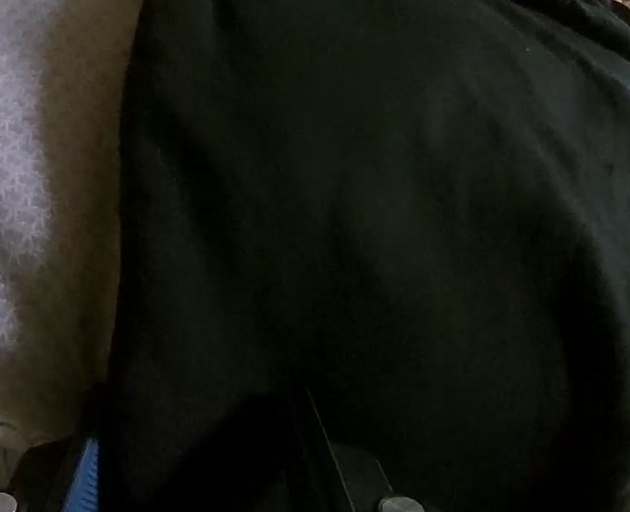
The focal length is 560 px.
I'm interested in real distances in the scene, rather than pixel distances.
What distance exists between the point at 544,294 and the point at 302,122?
0.287ft

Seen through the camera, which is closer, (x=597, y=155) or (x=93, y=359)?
(x=93, y=359)

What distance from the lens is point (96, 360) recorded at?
0.347 ft

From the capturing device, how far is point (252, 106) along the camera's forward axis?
0.430 ft

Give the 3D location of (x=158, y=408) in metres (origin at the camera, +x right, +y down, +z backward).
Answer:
(-0.028, 0.028, -0.097)

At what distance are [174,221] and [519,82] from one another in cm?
15.6

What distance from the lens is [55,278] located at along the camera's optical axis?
0.341ft

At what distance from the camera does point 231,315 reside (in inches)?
4.48

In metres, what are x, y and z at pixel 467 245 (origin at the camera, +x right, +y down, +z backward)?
(0.043, -0.003, -0.152)

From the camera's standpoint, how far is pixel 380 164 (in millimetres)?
145

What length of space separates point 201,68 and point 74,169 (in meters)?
0.039

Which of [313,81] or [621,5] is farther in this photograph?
[621,5]

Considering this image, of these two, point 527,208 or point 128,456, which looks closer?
point 128,456

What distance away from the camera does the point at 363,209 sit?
136 millimetres

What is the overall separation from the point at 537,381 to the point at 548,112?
109mm

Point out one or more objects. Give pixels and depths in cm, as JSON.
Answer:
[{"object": "black T-shirt", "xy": [424, 165], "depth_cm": 15.3}]

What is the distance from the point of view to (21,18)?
0.423 feet

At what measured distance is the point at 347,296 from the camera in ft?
0.418
